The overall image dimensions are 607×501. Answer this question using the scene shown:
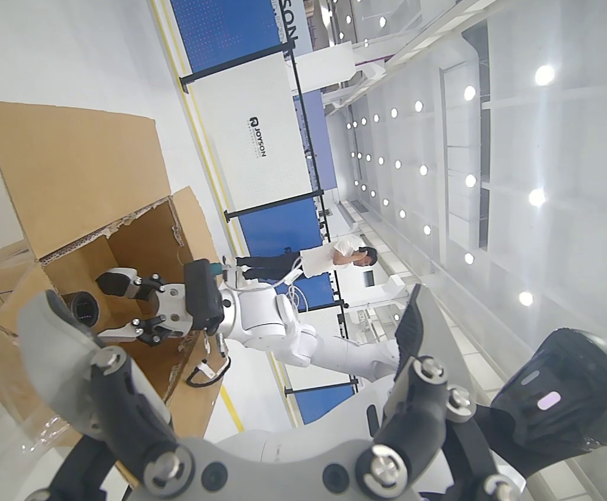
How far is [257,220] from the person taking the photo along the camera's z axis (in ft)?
10.800

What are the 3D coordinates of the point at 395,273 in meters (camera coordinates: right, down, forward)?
(2.552, 0.644, 8.119)

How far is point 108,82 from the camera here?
1.642 metres

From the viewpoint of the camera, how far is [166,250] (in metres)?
0.519

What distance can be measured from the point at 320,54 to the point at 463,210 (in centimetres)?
452.0

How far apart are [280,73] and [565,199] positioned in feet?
15.121

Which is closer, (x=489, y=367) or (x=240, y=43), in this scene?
(x=240, y=43)

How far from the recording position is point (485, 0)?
14.709 feet

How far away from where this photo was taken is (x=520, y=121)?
489.0 cm

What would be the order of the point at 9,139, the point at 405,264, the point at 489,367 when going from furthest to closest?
the point at 405,264
the point at 489,367
the point at 9,139

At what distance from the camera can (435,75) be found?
629.0 centimetres

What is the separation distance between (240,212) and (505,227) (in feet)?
16.761

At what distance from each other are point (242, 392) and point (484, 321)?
5866mm

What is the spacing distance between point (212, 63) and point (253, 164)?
0.994 metres

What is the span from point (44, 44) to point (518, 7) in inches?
239.50

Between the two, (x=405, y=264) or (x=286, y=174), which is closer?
(x=286, y=174)

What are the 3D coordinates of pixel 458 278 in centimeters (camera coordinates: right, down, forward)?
(373.2, 66.8, 705.9)

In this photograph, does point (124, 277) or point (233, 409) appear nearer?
point (124, 277)

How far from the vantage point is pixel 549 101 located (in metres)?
4.391

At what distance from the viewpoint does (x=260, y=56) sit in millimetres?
2728

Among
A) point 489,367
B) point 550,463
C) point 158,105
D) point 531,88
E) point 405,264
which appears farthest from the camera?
point 405,264

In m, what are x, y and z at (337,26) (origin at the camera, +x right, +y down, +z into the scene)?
(0.867, -5.750, 7.666)

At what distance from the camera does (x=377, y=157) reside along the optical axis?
28.897ft
